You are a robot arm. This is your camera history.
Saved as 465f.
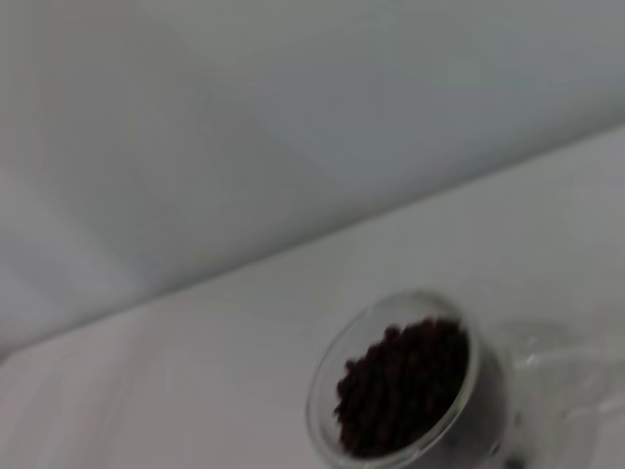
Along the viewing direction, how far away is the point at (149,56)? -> 0.446 m
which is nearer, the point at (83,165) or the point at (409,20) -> the point at (409,20)
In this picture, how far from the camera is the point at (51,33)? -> 0.447 m
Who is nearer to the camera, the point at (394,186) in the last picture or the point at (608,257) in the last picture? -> the point at (608,257) in the last picture
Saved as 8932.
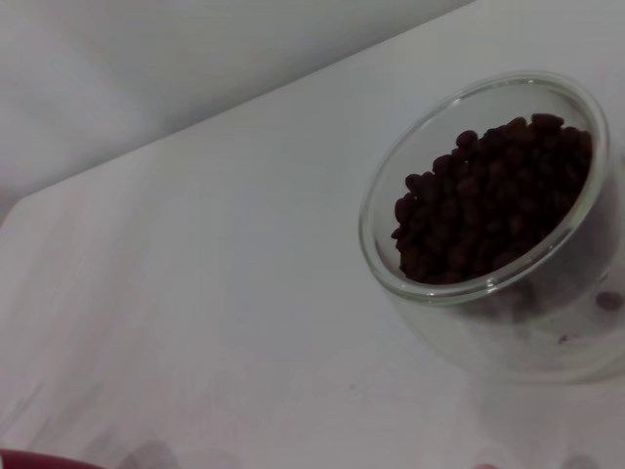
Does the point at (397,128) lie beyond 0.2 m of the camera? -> yes
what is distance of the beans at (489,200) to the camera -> 0.207 m
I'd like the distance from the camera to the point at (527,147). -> 0.205 m
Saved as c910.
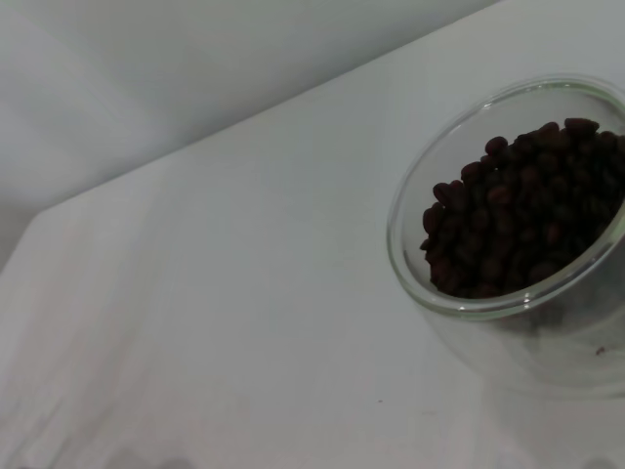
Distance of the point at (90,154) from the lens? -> 0.682 m
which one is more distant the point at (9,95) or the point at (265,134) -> the point at (9,95)
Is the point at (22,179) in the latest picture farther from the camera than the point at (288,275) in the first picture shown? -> yes
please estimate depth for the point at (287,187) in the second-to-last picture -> 0.410 m
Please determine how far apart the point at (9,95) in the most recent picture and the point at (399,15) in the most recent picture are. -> 0.421 m
